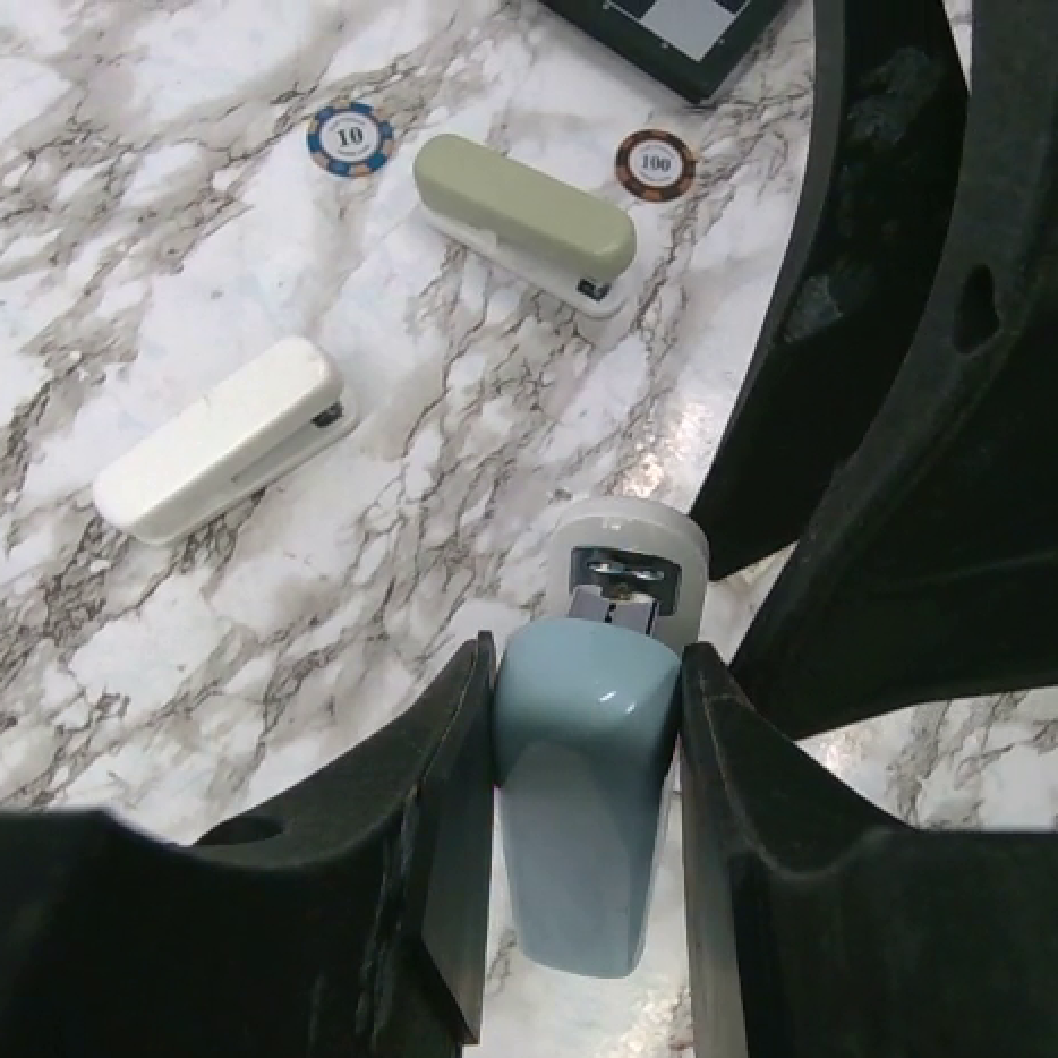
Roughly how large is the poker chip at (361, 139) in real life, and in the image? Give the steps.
Physical size: about 4.0 cm
Edge pixels: (306, 139), (393, 139)
Size in the image = 393 - 306 = 87 px
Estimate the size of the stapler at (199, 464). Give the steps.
Physical size: about 10.2 cm
Edge pixels: (112, 523), (338, 372)
Size in the image = sqrt((338 - 112)^2 + (523 - 372)^2) = 272 px
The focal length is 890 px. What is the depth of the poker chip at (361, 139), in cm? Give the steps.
Depth = focal length * physical size / size in the image = 890 * 4.0 / 87 = 40.9 cm
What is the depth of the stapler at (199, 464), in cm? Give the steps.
Depth = focal length * physical size / size in the image = 890 * 10.2 / 272 = 33.4 cm
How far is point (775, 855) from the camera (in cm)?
6.5
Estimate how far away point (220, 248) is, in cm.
40.1
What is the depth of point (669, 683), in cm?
12.8
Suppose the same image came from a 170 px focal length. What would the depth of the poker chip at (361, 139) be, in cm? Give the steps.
Depth = focal length * physical size / size in the image = 170 * 4.0 / 87 = 7.8 cm
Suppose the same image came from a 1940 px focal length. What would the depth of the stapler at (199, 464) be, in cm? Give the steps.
Depth = focal length * physical size / size in the image = 1940 * 10.2 / 272 = 72.8 cm
